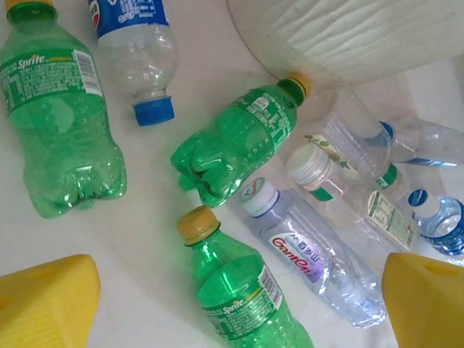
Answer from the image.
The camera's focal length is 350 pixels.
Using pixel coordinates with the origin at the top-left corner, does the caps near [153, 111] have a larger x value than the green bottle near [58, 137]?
yes
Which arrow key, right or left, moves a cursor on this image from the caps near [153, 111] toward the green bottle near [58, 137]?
left
